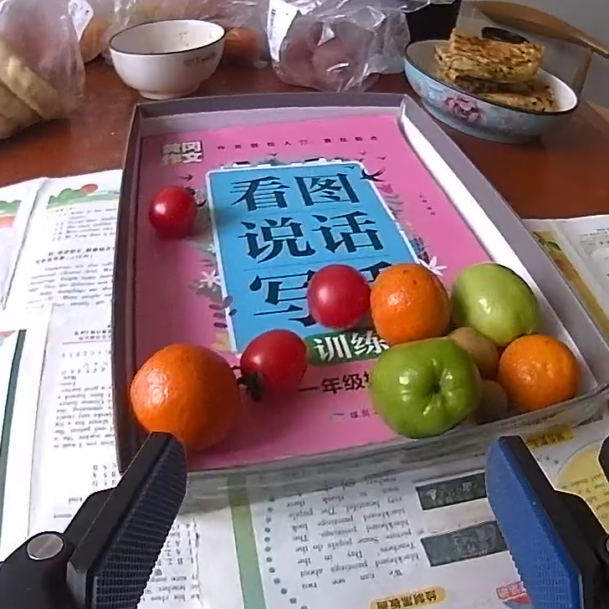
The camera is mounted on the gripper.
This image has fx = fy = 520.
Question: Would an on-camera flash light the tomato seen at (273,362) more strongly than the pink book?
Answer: Yes

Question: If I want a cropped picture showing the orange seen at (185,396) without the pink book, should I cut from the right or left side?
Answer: Right

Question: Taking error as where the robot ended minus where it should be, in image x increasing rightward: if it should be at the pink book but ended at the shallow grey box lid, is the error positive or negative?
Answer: Positive

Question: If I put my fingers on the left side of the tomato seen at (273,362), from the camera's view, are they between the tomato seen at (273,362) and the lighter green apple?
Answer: No

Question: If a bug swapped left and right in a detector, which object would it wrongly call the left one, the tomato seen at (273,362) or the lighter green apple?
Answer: The lighter green apple

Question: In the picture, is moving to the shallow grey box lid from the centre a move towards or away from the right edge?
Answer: Towards

